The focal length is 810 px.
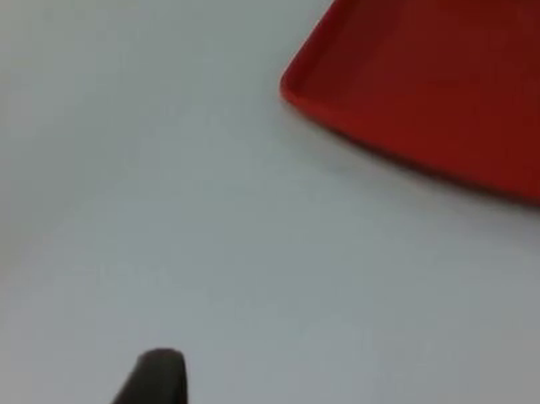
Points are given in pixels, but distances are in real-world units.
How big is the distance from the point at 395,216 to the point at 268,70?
15.5 centimetres

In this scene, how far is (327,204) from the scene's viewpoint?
19.73 inches

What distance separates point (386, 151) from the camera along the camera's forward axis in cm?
50.6

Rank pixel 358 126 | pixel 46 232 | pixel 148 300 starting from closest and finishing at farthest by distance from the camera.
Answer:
pixel 148 300 < pixel 46 232 < pixel 358 126

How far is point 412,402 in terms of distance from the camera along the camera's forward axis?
16.50 inches

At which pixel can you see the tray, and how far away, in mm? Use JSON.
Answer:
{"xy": [436, 92], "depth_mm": 562}

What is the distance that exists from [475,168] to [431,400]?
14.6 centimetres

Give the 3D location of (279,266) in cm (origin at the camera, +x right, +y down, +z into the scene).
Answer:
(0.5, 3.7, 47.2)

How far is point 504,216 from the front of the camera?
0.495 m

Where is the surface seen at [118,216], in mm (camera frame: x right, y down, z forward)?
(-94, 9, 496)

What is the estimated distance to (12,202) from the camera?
1.648 feet

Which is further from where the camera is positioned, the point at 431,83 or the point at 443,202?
the point at 431,83

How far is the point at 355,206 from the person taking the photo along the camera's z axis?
19.70 inches

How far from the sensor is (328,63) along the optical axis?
22.85 inches

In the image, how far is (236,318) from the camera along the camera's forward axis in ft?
1.474

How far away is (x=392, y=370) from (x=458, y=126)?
187 mm

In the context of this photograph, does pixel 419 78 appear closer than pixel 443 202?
No

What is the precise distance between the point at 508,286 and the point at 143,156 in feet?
0.776
